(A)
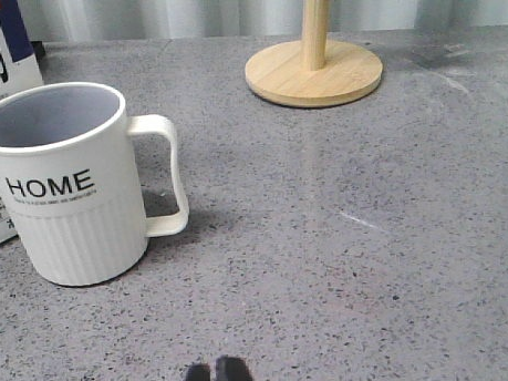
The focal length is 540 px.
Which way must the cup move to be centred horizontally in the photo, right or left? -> Right
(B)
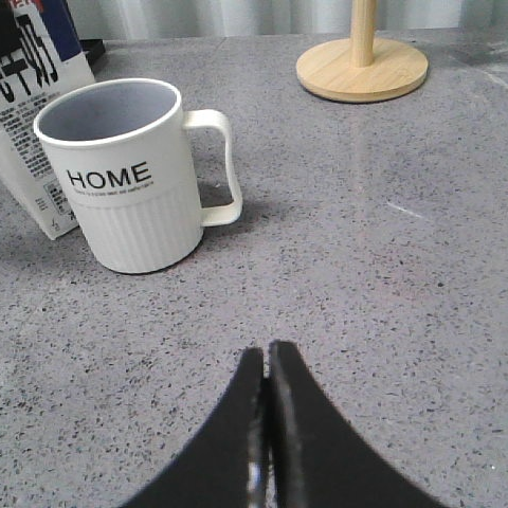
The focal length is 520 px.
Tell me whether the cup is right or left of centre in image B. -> Left
